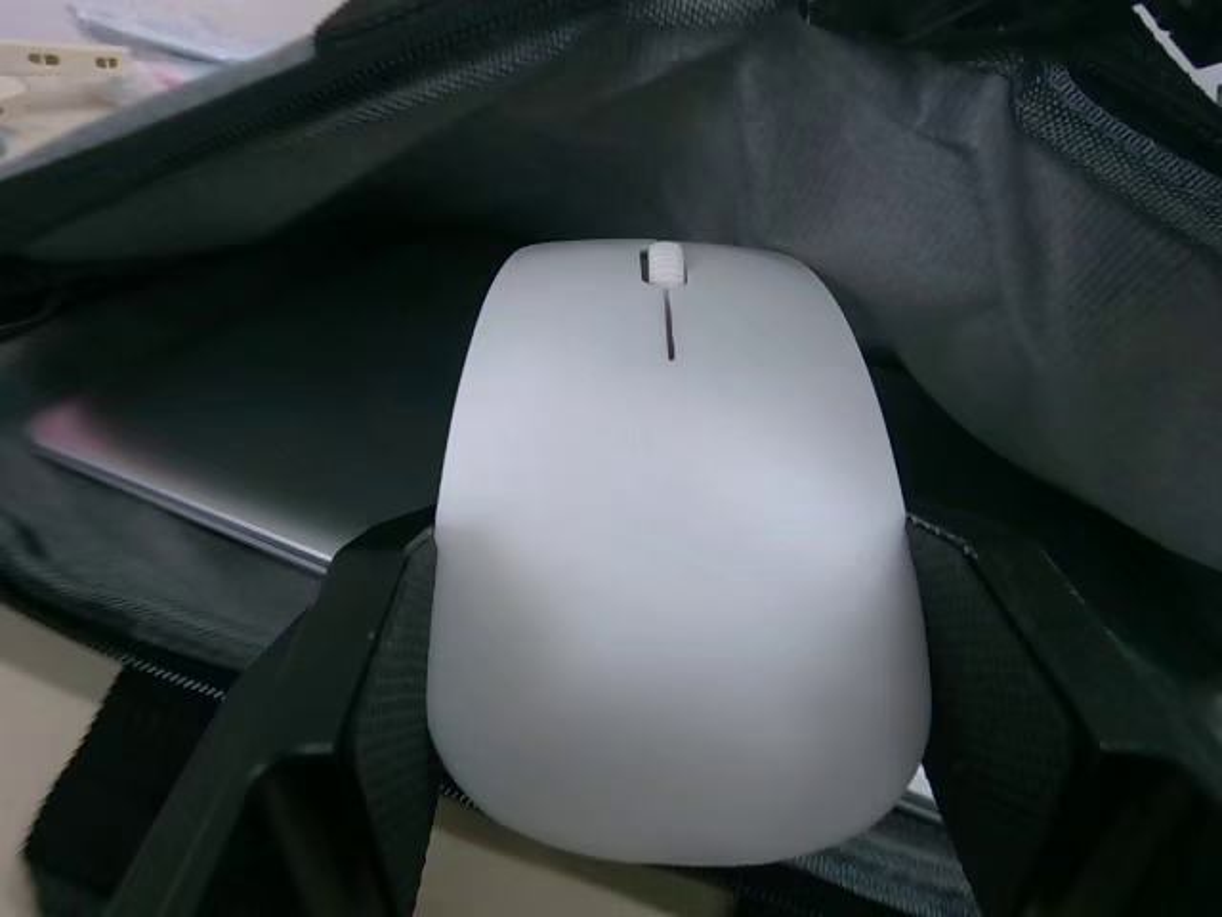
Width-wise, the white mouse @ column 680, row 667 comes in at 5.2 centimeters.
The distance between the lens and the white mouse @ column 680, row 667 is 7.4 centimeters.
